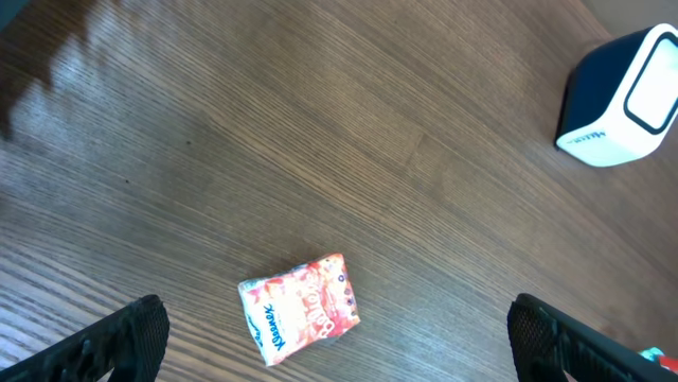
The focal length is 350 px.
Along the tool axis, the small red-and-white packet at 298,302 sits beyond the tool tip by 98 mm.
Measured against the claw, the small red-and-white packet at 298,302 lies left.
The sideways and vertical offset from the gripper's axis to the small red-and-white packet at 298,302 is 27 mm left and 91 mm down.
